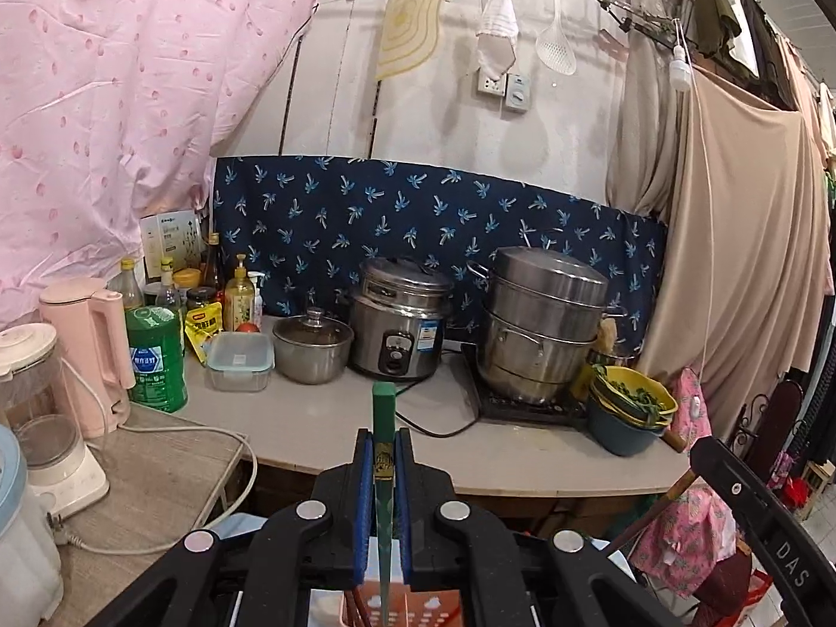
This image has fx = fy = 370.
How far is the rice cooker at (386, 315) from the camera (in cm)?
87.4
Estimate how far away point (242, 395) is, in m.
0.725
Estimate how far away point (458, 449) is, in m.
0.675
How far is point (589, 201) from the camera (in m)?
0.926
